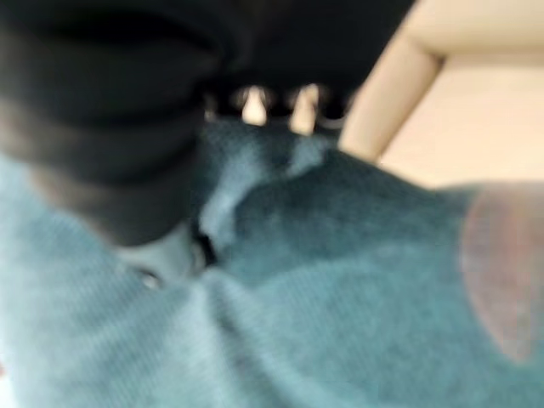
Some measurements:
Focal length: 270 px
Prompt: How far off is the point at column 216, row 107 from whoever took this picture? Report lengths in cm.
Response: 9.3 cm

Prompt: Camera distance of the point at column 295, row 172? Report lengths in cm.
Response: 10.3 cm

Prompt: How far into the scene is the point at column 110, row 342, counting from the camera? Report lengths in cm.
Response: 10.6 cm

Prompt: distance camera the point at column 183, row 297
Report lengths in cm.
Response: 11.0 cm

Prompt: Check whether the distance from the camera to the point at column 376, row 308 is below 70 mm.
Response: no

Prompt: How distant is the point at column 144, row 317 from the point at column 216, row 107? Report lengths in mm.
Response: 86 mm

